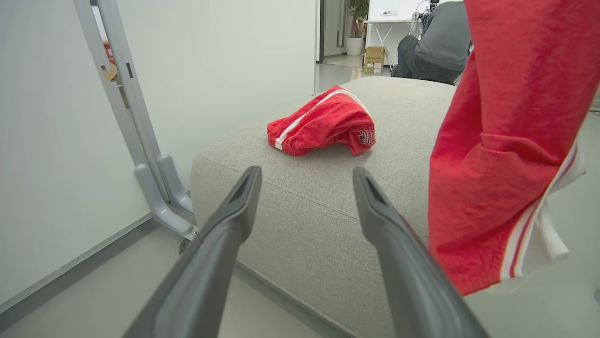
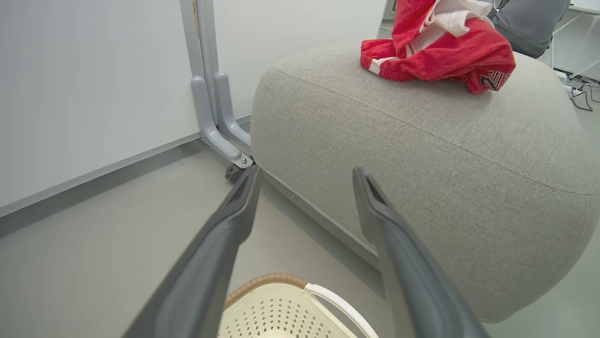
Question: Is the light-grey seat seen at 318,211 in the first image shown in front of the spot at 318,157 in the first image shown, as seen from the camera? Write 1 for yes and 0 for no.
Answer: 1

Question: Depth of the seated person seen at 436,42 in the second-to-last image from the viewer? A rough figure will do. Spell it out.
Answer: seventy-three inches

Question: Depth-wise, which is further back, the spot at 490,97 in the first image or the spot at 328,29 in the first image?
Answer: the spot at 328,29 in the first image

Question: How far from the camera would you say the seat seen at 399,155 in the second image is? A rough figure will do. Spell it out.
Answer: twelve inches

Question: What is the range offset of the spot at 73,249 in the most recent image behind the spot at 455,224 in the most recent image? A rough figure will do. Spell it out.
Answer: six inches

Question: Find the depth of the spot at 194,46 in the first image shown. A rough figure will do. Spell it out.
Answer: twenty-seven inches

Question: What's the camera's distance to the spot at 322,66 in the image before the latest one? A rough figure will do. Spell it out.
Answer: one hundred fifty-four inches

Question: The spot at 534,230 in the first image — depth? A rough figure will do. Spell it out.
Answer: six inches

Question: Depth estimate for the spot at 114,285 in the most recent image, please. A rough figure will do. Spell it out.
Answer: sixteen inches

